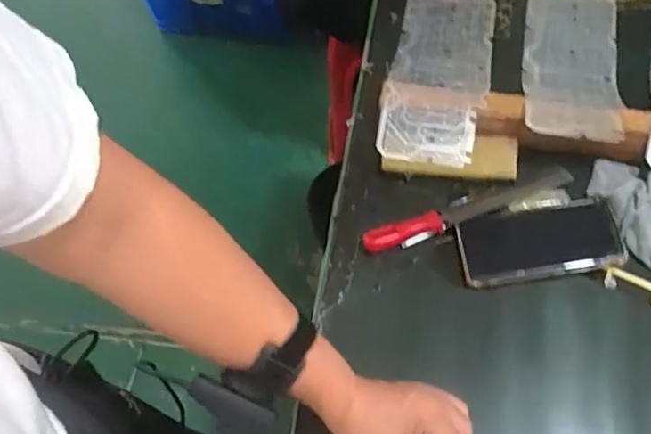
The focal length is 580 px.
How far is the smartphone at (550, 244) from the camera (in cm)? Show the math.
Edge pixels: (458, 255), (619, 231)
True span parallel to the image plane ≈ 16.7 cm
Span in pixels = √((619 − 458)² + (255 − 231)²) = 163 px
Depth = focal length × true span ÷ span in pixels = 580 × 16.7 ÷ 163 = 59.4 cm
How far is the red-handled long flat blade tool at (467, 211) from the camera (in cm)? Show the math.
Edge pixels: (363, 248), (571, 177)
True span parallel to the image plane ≈ 22.5 cm
Span in pixels = √((571 − 363)² + (248 − 177)²) = 220 px
Depth = focal length × true span ÷ span in pixels = 580 × 22.5 ÷ 220 = 59.3 cm
